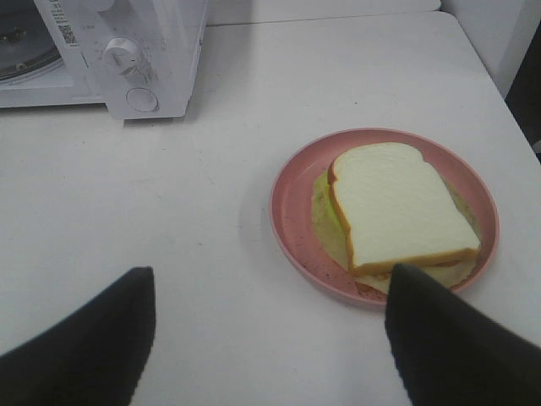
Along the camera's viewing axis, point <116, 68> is 45.5 cm out.
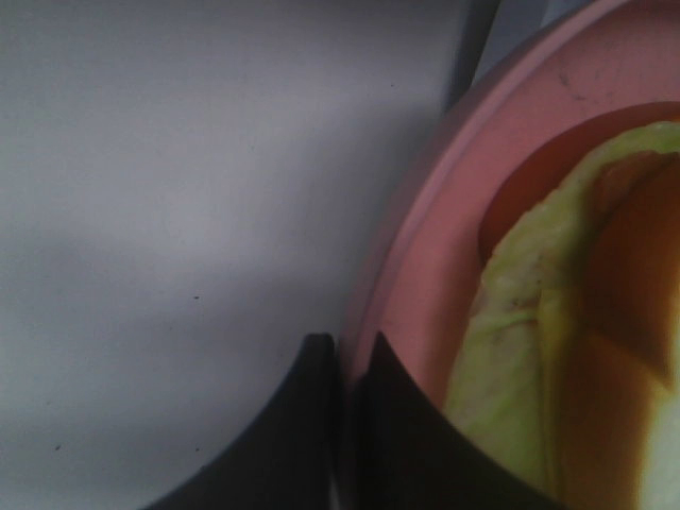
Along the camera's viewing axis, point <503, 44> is 22.8 cm out.
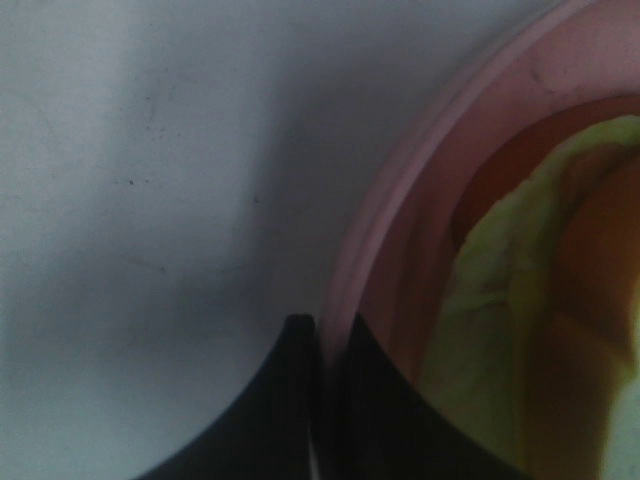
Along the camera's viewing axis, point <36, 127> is 12.0 cm out.
